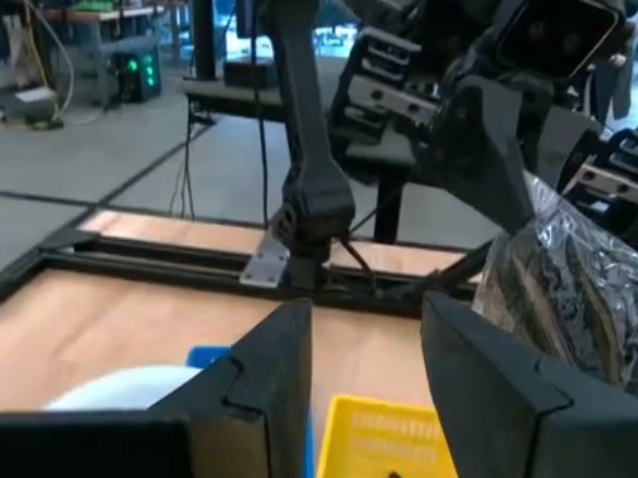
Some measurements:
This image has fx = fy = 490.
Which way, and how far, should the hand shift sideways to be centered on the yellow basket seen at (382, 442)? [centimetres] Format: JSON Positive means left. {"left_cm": -4.4}
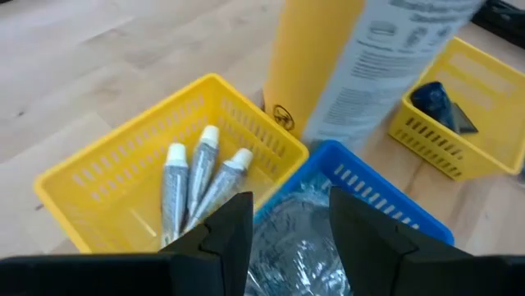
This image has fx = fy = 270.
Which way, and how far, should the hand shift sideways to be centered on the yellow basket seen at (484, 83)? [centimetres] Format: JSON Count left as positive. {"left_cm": -25.2}
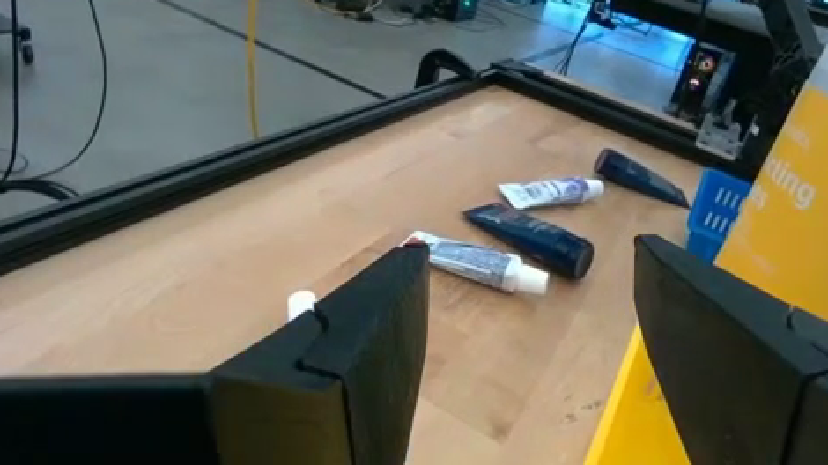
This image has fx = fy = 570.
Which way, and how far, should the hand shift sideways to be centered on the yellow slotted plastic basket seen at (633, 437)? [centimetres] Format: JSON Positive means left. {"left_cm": -7.1}
